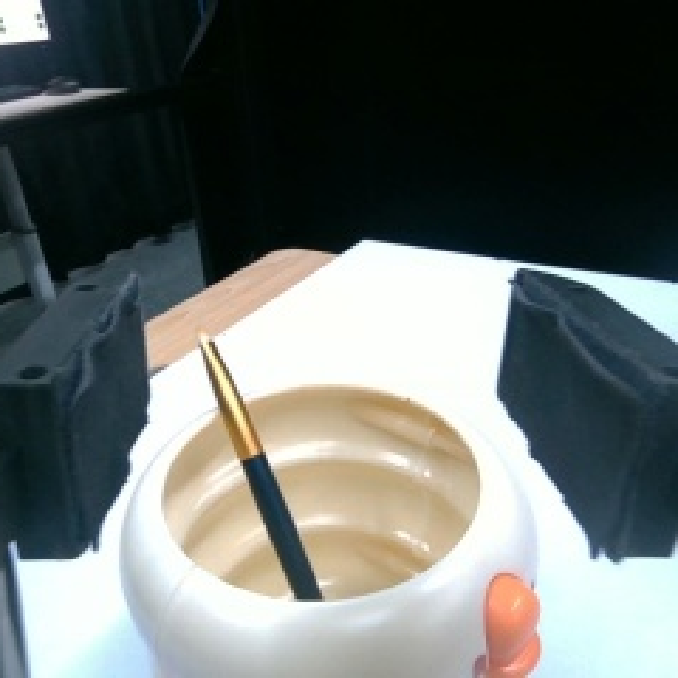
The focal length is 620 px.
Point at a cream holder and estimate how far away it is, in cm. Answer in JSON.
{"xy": [402, 495], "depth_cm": 19.5}
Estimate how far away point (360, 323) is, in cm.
43.7
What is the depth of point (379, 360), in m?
0.392
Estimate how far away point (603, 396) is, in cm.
8.6
